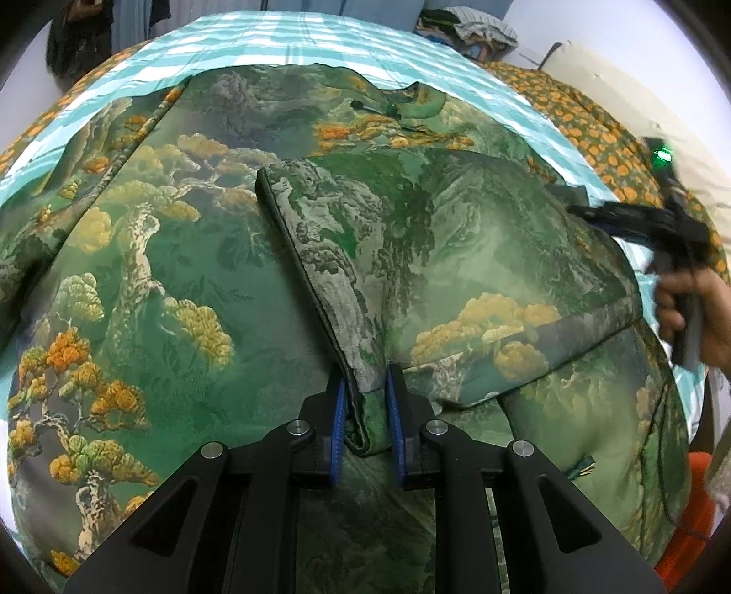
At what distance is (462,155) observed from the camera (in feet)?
0.58

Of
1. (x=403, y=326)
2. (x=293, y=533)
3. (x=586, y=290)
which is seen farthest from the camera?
(x=586, y=290)

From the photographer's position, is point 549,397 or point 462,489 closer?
point 462,489

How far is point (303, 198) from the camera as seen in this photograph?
0.12m

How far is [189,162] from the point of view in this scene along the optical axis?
12.1cm

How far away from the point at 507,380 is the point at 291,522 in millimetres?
103

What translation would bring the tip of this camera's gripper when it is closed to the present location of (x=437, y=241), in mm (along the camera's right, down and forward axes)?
(38, -64, 3)

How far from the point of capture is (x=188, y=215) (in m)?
0.11

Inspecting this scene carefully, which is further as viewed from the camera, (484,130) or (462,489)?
(484,130)

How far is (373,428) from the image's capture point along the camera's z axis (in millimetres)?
89

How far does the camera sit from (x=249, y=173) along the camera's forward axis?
13.0 cm

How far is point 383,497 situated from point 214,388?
0.07 meters

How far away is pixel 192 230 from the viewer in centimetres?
10.5

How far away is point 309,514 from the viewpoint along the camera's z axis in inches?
3.09

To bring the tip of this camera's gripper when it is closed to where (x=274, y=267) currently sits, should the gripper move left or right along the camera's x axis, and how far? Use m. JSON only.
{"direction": "left", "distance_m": 0.035}

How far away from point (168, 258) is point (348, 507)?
120 mm

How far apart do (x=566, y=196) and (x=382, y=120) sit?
0.713 ft

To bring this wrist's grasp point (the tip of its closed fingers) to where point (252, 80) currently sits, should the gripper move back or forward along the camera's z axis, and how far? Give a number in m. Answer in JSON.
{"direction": "forward", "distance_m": 0.038}

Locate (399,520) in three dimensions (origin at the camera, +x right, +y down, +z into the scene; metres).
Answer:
(0.015, 0.084, 0.083)

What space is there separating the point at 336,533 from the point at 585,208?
346 millimetres

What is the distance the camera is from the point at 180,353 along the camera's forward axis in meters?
0.08

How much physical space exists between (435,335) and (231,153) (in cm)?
14.5

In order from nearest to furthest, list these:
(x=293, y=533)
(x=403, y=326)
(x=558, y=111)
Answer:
(x=293, y=533) → (x=403, y=326) → (x=558, y=111)

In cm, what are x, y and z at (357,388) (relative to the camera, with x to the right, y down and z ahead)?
(-0.1, 2.9, 9.2)

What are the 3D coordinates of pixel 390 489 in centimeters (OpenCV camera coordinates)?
(1.1, 7.0, 8.8)

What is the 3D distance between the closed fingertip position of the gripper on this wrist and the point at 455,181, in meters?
0.13

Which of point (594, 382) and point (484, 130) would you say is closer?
point (594, 382)
